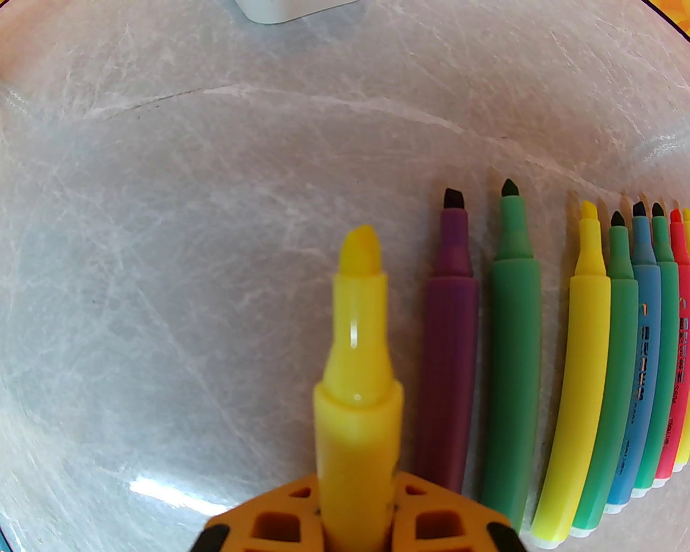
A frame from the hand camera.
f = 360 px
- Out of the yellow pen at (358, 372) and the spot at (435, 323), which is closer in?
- The yellow pen at (358, 372)
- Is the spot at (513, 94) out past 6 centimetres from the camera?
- Yes
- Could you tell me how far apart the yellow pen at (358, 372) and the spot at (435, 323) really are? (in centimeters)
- 4.5 centimetres
